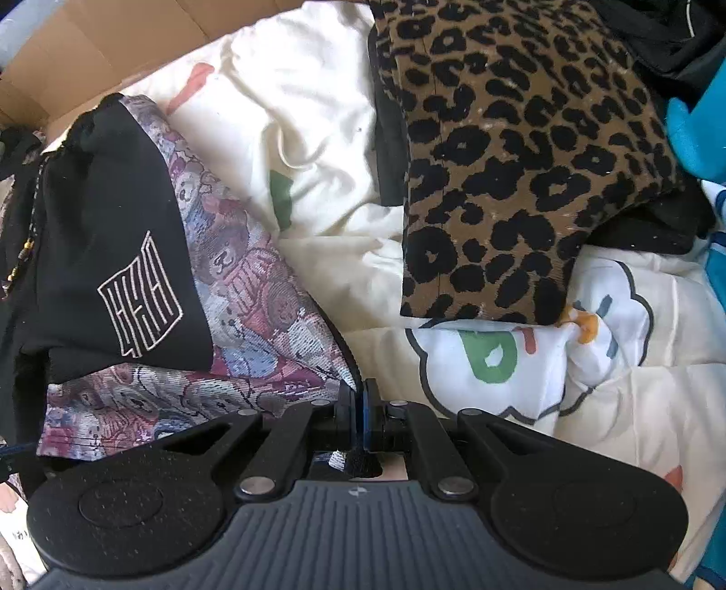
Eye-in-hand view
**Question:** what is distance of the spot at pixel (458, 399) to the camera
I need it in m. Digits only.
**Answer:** 0.178

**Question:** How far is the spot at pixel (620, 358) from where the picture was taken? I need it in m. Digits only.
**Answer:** 0.169

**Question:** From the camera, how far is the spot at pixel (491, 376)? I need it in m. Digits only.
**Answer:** 0.177

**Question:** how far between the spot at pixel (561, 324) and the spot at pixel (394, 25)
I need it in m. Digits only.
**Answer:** 0.209

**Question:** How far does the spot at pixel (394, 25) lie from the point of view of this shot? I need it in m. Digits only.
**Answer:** 0.155

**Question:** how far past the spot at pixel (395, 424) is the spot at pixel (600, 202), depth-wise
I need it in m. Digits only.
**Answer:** 0.049

